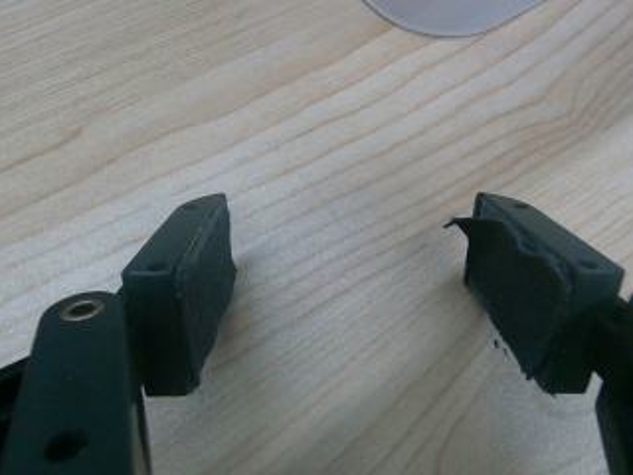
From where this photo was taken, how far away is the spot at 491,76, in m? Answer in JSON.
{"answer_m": 0.140}
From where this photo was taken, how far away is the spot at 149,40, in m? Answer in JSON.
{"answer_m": 0.147}
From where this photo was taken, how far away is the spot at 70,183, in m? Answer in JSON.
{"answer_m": 0.123}
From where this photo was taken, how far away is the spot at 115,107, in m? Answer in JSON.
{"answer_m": 0.135}
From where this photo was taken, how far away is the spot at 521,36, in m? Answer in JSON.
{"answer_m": 0.147}
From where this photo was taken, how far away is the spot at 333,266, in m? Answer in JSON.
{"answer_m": 0.113}
